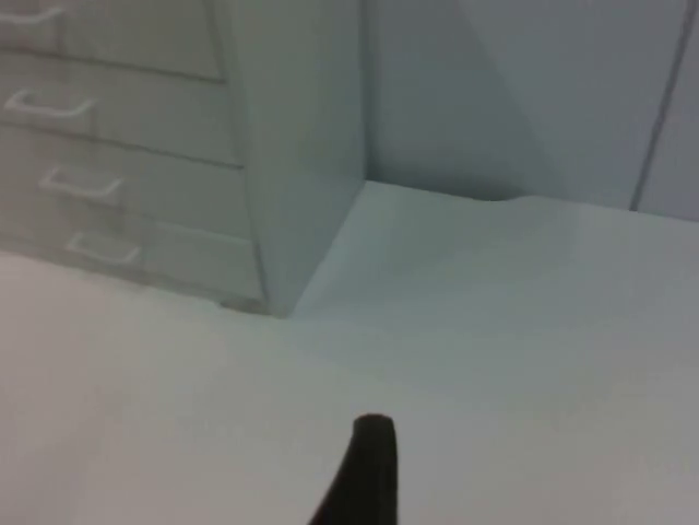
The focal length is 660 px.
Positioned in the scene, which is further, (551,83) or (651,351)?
(551,83)

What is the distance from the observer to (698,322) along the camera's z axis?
64.4cm

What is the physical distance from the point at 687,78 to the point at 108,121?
1.741 ft

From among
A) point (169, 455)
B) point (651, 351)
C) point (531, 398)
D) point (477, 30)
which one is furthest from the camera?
point (477, 30)

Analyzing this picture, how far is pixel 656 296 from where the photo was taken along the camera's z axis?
0.670m

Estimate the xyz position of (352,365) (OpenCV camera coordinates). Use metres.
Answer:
(0.004, 0.077, 0.604)

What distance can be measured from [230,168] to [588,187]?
16.85 inches

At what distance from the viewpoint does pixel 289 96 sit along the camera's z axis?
561mm

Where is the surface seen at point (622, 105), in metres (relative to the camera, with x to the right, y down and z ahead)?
(0.276, -0.178, 0.679)

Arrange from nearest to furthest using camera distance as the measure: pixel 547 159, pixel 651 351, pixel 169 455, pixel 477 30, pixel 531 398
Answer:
pixel 169 455 → pixel 531 398 → pixel 651 351 → pixel 477 30 → pixel 547 159

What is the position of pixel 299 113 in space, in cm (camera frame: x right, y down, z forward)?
(-4.3, -14.8, 58.6)

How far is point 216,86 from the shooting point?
48.0cm

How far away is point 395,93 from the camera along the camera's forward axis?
2.444 ft

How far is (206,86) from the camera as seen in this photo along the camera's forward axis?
0.483 metres

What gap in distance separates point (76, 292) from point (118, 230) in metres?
0.094

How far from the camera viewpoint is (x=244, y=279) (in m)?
0.625

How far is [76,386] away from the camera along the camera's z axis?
587 millimetres

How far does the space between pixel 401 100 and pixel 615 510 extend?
47.0 centimetres

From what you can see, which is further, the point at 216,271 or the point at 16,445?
the point at 216,271

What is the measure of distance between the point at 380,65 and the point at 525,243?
0.823ft

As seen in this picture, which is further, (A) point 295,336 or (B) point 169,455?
(A) point 295,336

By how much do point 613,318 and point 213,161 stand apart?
1.325 feet

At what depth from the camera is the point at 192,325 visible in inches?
25.28
